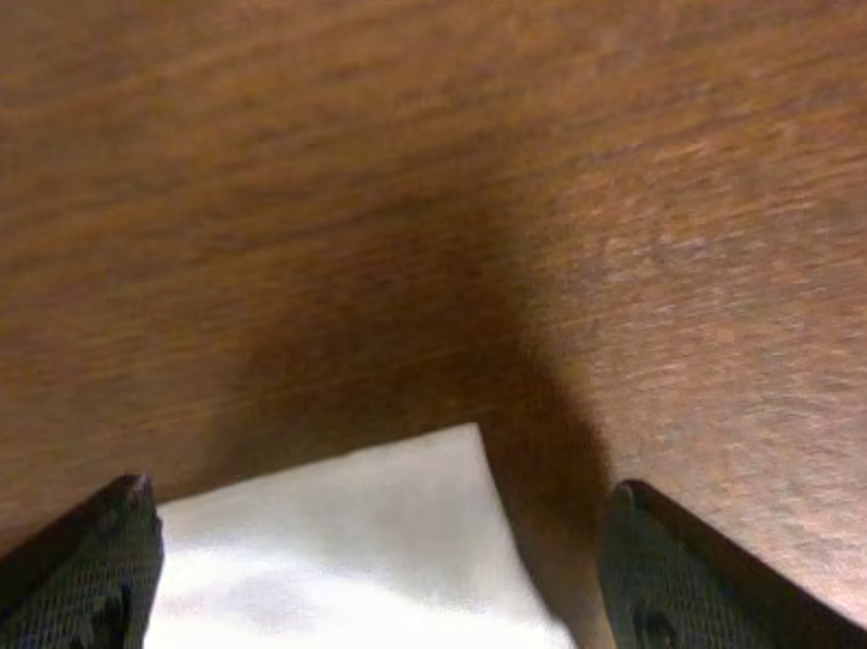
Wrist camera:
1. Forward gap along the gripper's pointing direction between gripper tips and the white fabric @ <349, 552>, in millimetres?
Something like 8 millimetres.
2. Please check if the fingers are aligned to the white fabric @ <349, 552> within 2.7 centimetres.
yep
